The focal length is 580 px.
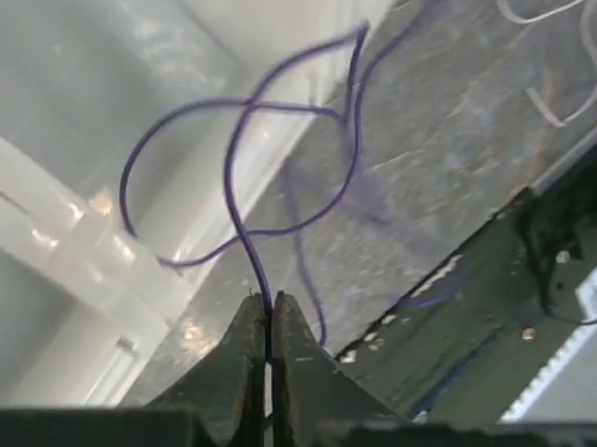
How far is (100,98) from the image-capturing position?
220mm

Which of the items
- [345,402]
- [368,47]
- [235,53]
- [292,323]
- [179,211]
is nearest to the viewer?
[345,402]

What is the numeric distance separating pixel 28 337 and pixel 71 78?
0.322 feet

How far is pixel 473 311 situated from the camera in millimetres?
346

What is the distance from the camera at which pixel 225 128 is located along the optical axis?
24.1 centimetres

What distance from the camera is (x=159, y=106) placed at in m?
0.233

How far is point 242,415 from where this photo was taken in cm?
7.5

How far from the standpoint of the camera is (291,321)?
12.4 centimetres

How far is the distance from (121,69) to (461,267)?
219mm

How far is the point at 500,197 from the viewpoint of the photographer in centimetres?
35.9

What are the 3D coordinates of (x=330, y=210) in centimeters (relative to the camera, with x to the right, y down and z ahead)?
(1.6, -0.6, 28.7)

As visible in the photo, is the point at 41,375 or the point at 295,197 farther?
the point at 295,197

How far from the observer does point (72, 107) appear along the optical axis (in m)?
0.214

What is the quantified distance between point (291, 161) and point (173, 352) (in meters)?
0.102

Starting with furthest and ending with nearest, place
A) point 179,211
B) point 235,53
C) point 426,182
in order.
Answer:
point 426,182 > point 235,53 > point 179,211

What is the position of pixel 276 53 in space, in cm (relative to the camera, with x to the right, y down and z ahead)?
(-1.0, -7.2, 24.7)

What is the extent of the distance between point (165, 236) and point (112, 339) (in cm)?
4.1

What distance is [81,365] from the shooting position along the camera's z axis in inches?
7.70

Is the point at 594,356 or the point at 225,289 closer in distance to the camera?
the point at 225,289

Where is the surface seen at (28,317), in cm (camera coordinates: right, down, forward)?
(-10.0, 3.5, 20.8)

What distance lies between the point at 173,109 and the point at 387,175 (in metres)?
0.123

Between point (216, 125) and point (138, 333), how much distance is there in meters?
0.096

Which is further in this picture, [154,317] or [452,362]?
[452,362]
